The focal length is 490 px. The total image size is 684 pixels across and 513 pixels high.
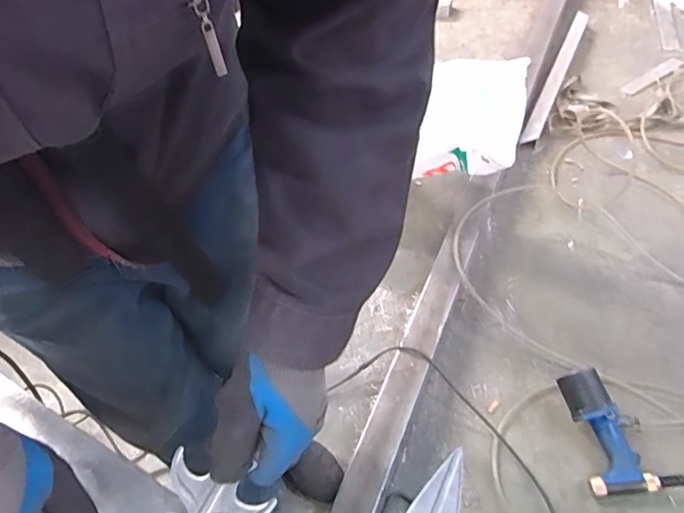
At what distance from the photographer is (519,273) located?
4.284 ft

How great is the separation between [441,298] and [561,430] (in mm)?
366

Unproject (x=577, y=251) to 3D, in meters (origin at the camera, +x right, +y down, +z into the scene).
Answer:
(0.621, -0.012, 1.347)

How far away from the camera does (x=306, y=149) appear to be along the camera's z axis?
0.307m

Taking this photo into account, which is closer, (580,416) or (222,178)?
(222,178)

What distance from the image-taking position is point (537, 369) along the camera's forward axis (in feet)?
3.710

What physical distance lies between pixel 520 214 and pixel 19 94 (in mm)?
1405

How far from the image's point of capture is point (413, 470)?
1026 millimetres

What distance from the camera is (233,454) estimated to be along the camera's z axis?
0.333 metres

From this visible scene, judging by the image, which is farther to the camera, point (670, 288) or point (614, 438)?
point (670, 288)

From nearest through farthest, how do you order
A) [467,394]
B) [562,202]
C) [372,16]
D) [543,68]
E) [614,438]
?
[372,16] → [614,438] → [467,394] → [562,202] → [543,68]

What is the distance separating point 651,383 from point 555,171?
0.661m

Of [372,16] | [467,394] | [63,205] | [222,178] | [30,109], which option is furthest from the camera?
[467,394]

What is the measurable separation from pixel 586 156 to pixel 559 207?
0.623ft

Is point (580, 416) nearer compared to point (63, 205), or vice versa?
point (63, 205)

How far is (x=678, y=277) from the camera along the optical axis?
1.192 m

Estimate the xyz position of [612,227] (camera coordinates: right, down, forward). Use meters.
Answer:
(0.700, -0.076, 1.328)

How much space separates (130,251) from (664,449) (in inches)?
42.70

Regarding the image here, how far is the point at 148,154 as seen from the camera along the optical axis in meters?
0.348

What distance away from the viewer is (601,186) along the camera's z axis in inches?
56.97

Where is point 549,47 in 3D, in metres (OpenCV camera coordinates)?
(0.748, -0.761, 1.846)

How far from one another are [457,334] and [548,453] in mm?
317

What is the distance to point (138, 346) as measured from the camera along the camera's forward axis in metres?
0.537
